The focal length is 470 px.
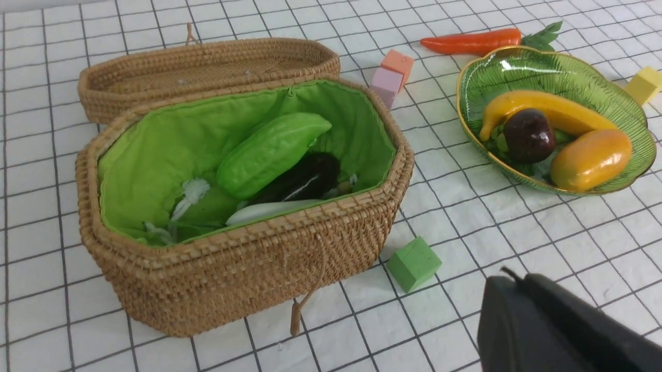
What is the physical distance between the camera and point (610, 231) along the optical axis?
0.546m

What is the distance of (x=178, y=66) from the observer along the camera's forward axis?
1.782 ft

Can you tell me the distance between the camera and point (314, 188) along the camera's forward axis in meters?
0.473

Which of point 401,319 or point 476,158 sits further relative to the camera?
point 476,158

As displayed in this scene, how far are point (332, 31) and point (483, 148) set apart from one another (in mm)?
307

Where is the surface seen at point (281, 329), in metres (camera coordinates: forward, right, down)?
(0.434, -0.050, 0.128)

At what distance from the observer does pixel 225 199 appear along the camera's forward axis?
47.4cm

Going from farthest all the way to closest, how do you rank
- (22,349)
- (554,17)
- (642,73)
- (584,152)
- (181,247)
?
(554,17), (642,73), (584,152), (22,349), (181,247)

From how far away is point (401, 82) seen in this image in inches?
24.27

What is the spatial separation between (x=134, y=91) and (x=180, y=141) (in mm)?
133

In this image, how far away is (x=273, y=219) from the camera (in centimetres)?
35.2

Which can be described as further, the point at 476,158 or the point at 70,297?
the point at 476,158

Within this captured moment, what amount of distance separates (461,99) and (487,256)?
21.7 cm

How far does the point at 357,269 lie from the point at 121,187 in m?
0.227

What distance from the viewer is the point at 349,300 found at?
0.458 m

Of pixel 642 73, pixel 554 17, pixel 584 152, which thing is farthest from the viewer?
pixel 554 17

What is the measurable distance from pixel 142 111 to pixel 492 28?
0.594 metres

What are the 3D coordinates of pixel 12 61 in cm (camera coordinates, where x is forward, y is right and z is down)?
(60.2, -41.6, -16.8)

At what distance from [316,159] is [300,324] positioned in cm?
16.5

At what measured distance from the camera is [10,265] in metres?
0.441

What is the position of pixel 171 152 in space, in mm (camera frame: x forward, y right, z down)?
(438, -153, -37)

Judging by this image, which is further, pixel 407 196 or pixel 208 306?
pixel 407 196

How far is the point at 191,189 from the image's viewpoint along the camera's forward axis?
1.523ft
